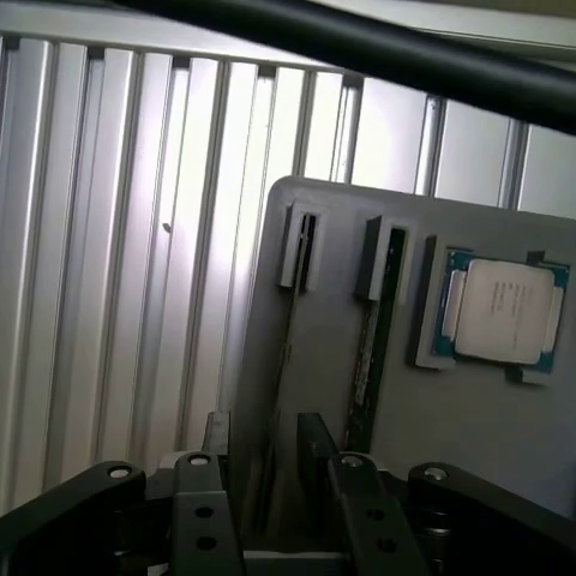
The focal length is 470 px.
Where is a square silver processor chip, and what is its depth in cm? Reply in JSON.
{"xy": [505, 311], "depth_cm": 20.0}
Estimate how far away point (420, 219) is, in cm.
21.2
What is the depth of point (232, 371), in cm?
22.5
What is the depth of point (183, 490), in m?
0.095
